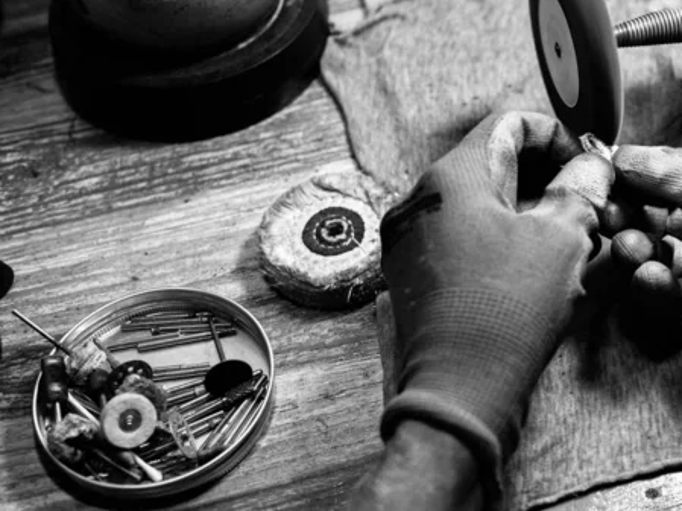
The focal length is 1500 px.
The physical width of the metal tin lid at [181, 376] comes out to 13.2 centimetres.
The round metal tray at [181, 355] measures 13.3 centimetres across.
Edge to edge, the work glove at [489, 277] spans 10.1 centimetres.
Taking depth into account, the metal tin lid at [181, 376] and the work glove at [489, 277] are 18.8 centimetres apart.
